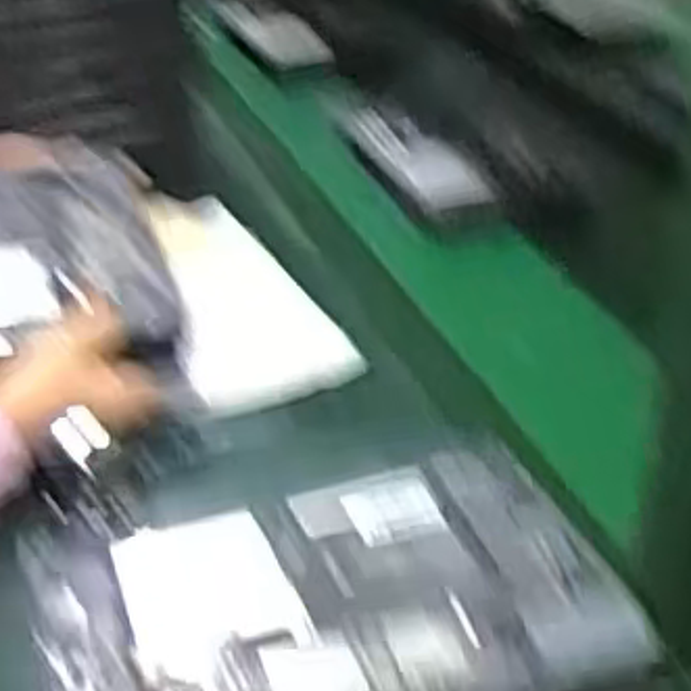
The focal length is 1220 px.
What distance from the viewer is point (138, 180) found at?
1.000m

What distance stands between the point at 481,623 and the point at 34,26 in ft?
2.510

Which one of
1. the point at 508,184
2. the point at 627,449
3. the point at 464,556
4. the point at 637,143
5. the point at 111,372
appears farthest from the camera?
the point at 637,143

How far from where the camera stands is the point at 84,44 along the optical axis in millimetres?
1106

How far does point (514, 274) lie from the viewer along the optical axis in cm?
99.6

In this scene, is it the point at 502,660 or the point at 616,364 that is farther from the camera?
the point at 616,364

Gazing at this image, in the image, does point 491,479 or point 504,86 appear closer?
point 491,479

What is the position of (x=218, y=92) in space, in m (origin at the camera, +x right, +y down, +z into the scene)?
(-0.123, -0.242, 1.193)

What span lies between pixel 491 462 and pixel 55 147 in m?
0.510

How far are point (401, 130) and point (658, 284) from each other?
0.324 m

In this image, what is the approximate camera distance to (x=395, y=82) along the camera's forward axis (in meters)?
1.534

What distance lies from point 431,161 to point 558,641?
2.179 feet

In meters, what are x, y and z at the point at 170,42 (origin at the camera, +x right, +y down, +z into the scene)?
(-0.158, -0.271, 1.121)

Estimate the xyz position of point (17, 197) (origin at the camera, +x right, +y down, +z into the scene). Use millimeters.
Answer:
(-251, -113, 939)

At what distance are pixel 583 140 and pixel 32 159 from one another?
0.715 metres

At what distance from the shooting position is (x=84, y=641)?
1.805 feet

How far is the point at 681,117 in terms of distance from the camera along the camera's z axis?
1415 millimetres

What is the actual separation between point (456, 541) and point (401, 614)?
0.205 ft

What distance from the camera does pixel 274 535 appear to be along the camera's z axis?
609 millimetres

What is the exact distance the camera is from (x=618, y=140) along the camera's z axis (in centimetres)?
144.2

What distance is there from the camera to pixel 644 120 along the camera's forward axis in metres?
1.431

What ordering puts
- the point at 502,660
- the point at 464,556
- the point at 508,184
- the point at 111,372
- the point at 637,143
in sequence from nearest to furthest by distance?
the point at 502,660 < the point at 464,556 < the point at 111,372 < the point at 508,184 < the point at 637,143

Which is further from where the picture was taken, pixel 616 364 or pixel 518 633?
pixel 616 364
